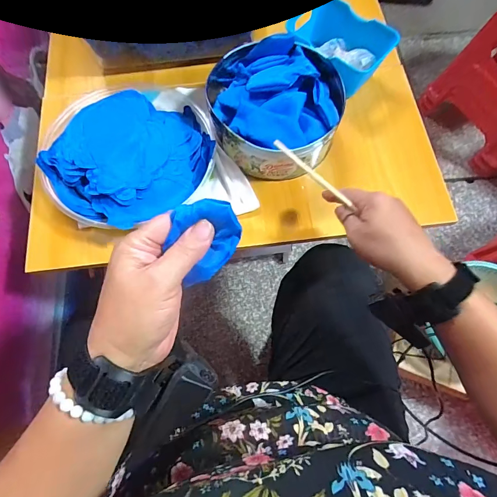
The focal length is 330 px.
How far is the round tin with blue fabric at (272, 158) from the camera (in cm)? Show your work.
Opposite edges: (263, 39), (263, 180)
Actual size ≈ 20.0 cm
Size in pixels = 180 - 39 = 141 px
Distance from the camera = focal length × actual size / size in pixels = 330 × 20.0 / 141 = 46.8 cm
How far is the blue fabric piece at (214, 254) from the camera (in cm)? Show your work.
Opposite edges: (201, 199), (201, 283)
Actual size ≈ 6.3 cm
Size in pixels = 283 - 199 = 84 px
Distance from the camera = focal length × actual size / size in pixels = 330 × 6.3 / 84 = 24.8 cm
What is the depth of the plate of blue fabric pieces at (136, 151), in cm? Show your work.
Opposite edges: (36, 159), (213, 159)
Actual size ≈ 24.8 cm
Size in pixels = 213 - 36 = 177 px
Distance from the camera = focal length × actual size / size in pixels = 330 × 24.8 / 177 = 46.2 cm
